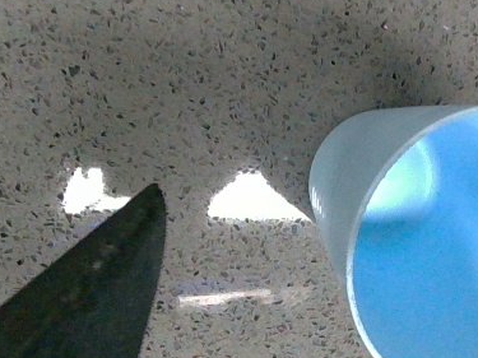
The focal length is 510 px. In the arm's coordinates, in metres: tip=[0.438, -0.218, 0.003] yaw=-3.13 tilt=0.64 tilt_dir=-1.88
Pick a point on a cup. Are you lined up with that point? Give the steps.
Cup: pixel (467, 272)
Going straight down, the gripper lands at: (263, 178)
Offset right in the image ≈ 0.060 m
Offset up in the image ≈ -0.027 m
Image right, in the arm's axes = (cos(yaw), sin(yaw)) = (cos(-3.13), sin(-3.13)) = (-1.000, -0.012)
Image up, in the arm's axes = (-sin(yaw), cos(yaw)) = (0.012, -1.000)
Move = offset right * image right + offset up * image up = 0.060 * (-1.000, -0.012) + (-0.027) * (0.012, -1.000) = (-0.060, 0.026) m
Target = tip + move = (0.438, -0.218) + (-0.060, 0.026) = (0.378, -0.192) m
Length of the move = sqrt((-0.060)^2 + 0.026^2) = 0.065 m
Lined up (within 0.02 m)? 0.065 >= 0.02, so no
